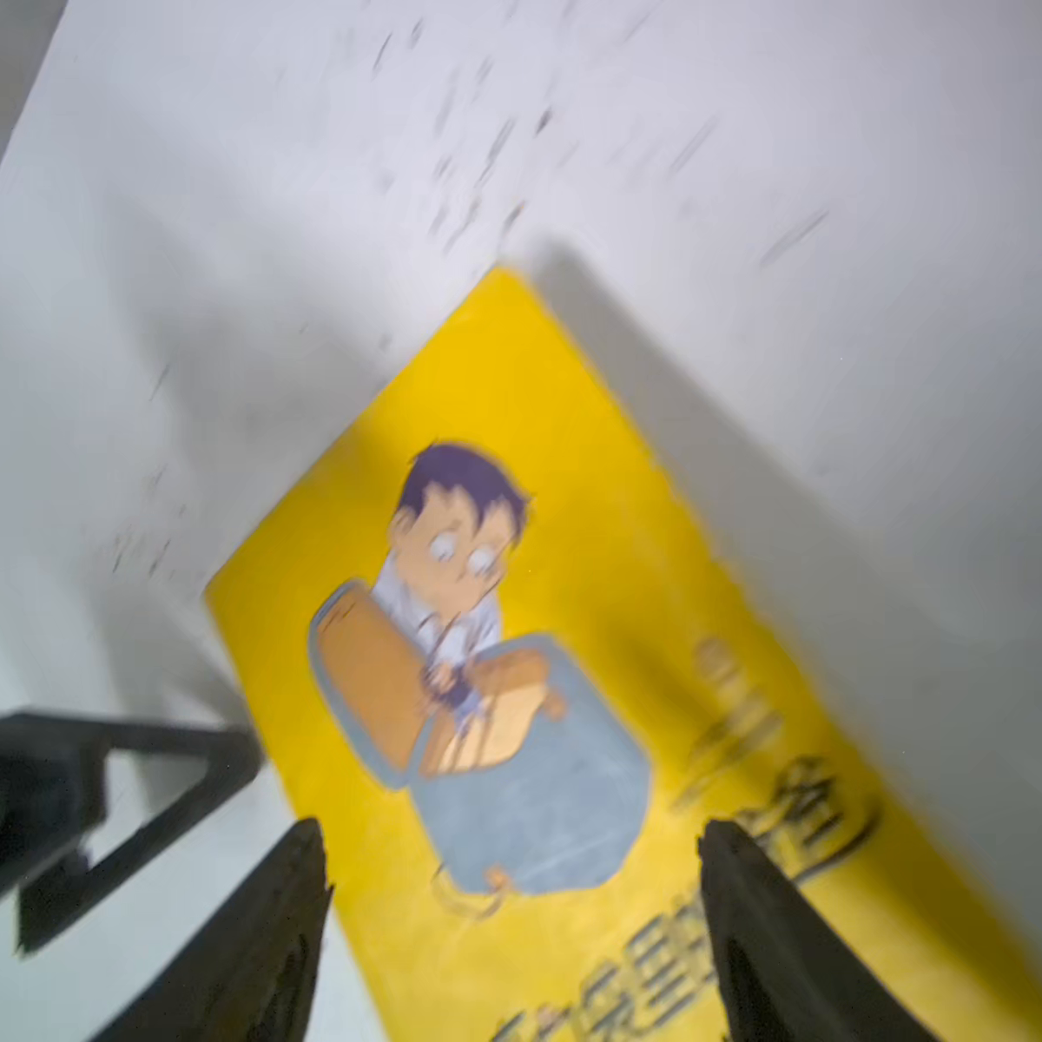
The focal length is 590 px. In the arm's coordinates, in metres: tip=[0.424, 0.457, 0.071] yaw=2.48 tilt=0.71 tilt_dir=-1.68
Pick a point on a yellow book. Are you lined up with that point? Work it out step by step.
Yellow book: pixel (527, 692)
Spot straight below the gripper: (584, 775)
Gap right in the image ≈ -0.014 m
Gap up in the image ≈ 0.016 m
Image right, in the arm's axes = (cos(yaw), sin(yaw)) = (cos(2.48), sin(2.48)) = (-0.789, 0.614)
Image up, in the arm's axes = (-sin(yaw), cos(yaw)) = (-0.614, -0.789)
Move = gap right · image right + gap up · image up = -0.014 · (-0.789, 0.614) + 0.016 · (-0.614, -0.789) = (0.001, -0.021) m
New position = tip + move = (0.424, 0.457) + (0.001, -0.021) = (0.425, 0.436) m
Distance to move = √(0.001² + (-0.021)²) = 0.021 m
Lined up (within 0.02 m)? 0.021 ≥ 0.02, so no
